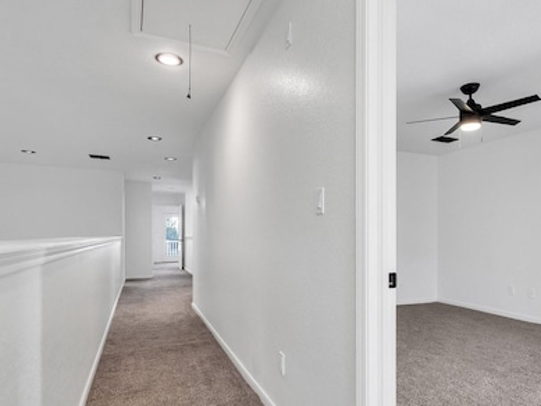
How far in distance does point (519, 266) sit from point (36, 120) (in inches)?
240

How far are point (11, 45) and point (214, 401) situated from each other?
2.72 meters

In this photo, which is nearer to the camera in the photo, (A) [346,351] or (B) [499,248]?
(A) [346,351]

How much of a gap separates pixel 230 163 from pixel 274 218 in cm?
116

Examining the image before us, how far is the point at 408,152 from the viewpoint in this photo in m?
5.51

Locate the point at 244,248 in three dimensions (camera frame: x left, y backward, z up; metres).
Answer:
(0.19, -2.55, -0.35)

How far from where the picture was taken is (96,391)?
7.14ft

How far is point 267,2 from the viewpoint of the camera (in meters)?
2.01

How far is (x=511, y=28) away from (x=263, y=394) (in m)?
2.79

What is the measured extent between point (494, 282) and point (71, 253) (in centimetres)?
508

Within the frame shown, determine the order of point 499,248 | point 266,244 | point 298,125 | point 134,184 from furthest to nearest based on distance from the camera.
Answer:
point 134,184 → point 499,248 → point 266,244 → point 298,125

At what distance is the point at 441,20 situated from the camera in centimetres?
230

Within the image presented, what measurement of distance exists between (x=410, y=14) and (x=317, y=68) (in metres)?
1.08

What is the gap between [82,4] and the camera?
2.07 metres

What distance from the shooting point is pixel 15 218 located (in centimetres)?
634

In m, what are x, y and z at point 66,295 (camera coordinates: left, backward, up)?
(0.96, -1.61, -0.44)

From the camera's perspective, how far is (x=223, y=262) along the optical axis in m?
3.16

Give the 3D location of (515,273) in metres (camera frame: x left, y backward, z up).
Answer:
(-3.17, -4.42, -0.94)

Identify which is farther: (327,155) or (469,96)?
(469,96)

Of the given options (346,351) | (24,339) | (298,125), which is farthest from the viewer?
(298,125)

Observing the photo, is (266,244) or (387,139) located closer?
(387,139)

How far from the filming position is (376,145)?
3.98ft

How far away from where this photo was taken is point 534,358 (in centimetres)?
285
